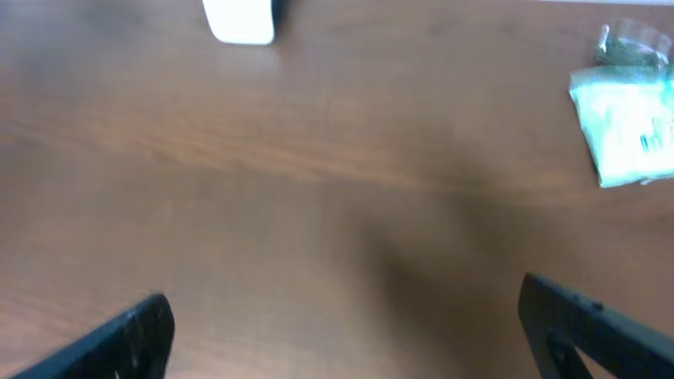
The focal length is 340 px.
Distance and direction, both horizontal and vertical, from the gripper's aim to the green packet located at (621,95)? Right 28.4cm, then up 1.6cm
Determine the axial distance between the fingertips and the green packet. About 27.4cm
